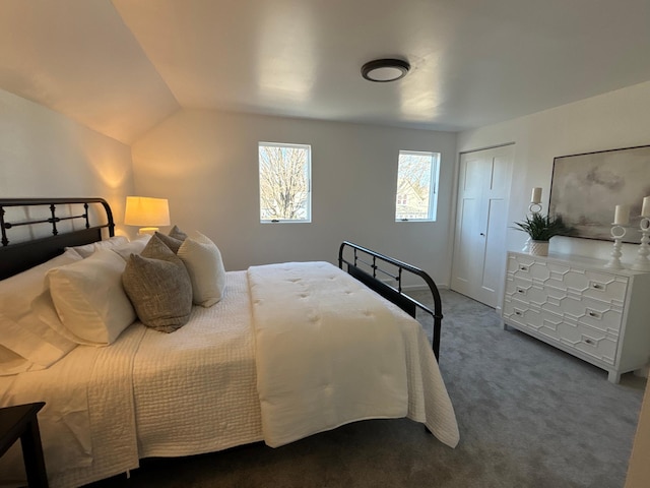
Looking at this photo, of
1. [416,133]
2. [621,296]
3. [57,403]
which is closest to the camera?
[57,403]

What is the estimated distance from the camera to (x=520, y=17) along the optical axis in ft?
5.15

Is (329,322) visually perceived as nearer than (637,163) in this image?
Yes

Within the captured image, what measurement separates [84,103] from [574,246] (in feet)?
14.6

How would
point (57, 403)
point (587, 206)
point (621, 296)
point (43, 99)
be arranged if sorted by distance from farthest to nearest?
point (587, 206) > point (621, 296) > point (43, 99) > point (57, 403)

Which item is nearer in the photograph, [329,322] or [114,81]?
[329,322]

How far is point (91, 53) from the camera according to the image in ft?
5.54

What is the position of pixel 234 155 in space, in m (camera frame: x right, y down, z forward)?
(-1.09, -1.07, 3.43)

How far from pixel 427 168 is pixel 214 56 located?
331cm

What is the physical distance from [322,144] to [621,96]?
290cm

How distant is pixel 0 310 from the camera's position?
1.16m

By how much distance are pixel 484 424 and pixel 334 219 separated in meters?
2.74

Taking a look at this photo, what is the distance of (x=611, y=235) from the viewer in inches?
97.1

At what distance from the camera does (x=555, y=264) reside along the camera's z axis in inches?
105

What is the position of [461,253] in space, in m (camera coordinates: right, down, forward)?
(2.07, 0.15, 4.34)

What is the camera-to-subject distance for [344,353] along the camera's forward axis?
4.78 ft

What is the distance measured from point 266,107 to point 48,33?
1.91 metres

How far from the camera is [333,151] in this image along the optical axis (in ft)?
12.5

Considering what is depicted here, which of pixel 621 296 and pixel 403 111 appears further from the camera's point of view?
pixel 403 111

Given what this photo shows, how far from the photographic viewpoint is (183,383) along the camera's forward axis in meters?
1.28

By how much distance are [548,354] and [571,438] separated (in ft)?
3.73

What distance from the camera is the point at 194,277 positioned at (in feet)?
6.02

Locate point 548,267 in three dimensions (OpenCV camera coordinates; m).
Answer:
(2.12, 0.23, 2.71)
